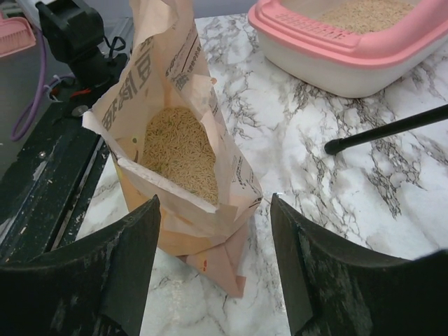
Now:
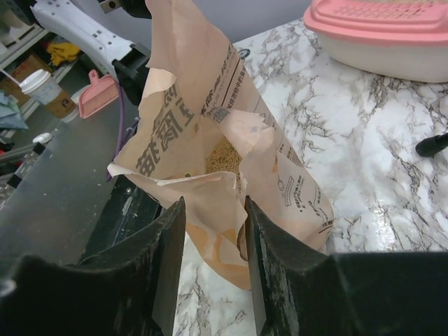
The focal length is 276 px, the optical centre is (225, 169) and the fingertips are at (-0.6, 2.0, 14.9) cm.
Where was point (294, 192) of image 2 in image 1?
[236, 170]
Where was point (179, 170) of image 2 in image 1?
[127, 133]
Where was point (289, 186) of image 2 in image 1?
[233, 164]
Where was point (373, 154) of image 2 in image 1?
[292, 147]
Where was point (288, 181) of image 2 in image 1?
[232, 160]
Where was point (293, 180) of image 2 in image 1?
[236, 159]
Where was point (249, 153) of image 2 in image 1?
[212, 126]
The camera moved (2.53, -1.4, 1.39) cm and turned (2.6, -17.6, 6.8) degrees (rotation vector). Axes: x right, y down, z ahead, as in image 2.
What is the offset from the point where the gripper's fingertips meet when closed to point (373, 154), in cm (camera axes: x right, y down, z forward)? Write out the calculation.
Match in image 1: (292, 147)
Lens distortion: small, but there's too little parallax to triangulate reliably
Depth by eye: about 32.5 cm
Right of the camera: about 17.6 cm
Down from the camera: about -1.8 cm
Offset = (right, down, depth) - fingertips = (17.6, -1.8, 32.5) - (-0.6, 2.0, 14.9) = (18.2, -3.8, 17.6) cm
Between the fingers? no
